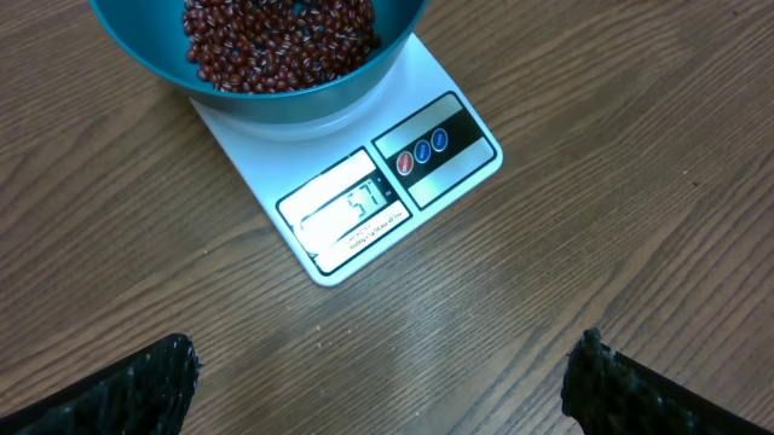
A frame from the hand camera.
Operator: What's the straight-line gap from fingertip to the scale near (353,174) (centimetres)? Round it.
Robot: approx. 17 cm
